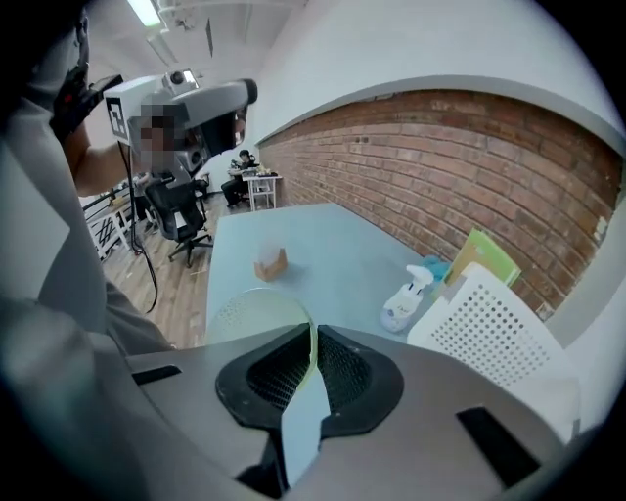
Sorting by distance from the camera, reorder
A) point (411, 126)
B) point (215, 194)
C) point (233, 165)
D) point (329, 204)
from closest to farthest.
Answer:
point (411, 126) < point (329, 204) < point (233, 165) < point (215, 194)

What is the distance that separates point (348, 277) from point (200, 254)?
1.970 metres

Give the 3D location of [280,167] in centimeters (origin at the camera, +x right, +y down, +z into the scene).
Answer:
(-55.5, -141.9, 227.9)

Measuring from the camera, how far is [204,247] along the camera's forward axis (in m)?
1.787

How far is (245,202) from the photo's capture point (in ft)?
11.555

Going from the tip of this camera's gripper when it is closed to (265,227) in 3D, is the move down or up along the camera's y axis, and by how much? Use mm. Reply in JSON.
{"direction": "up", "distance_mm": 173}

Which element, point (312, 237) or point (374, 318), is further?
point (312, 237)

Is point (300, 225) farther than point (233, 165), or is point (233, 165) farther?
point (233, 165)

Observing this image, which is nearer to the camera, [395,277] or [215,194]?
[395,277]

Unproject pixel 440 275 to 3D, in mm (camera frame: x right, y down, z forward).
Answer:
(452, 83, 429)

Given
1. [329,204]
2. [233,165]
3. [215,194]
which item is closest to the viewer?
[329,204]

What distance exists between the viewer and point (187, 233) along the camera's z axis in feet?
4.391

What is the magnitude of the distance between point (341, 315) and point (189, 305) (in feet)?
4.630

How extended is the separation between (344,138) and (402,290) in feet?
3.333

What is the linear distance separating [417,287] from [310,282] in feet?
0.927

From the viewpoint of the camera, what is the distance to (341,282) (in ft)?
1.450

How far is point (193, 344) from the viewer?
2.609 ft

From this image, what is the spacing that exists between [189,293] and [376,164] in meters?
1.822

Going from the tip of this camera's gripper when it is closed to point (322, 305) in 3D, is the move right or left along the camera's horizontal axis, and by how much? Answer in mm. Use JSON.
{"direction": "right", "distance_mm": 30}

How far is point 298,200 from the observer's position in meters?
1.802

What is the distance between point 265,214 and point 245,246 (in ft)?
1.111

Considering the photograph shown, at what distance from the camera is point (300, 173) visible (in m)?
1.590

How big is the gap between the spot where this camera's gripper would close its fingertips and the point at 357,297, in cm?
32.6

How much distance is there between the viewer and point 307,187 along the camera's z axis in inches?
59.18

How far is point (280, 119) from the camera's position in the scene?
1.445 meters

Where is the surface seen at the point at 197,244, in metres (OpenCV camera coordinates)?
(-1.537, -0.104, 1.676)

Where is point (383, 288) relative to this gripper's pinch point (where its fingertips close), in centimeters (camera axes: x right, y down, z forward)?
(22.6, 5.9, 32.2)
